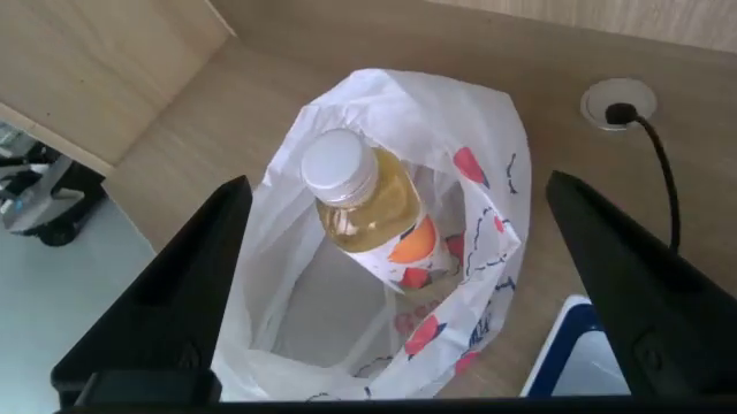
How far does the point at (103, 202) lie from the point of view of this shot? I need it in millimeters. About 1822 mm.
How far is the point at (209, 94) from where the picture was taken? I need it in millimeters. About 598 mm.
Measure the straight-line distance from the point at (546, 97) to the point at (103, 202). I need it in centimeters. About 206.6 cm.
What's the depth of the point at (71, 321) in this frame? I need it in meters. About 1.501 m.
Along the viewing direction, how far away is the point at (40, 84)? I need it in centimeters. About 49.3 cm.
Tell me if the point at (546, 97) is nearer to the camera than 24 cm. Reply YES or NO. NO.
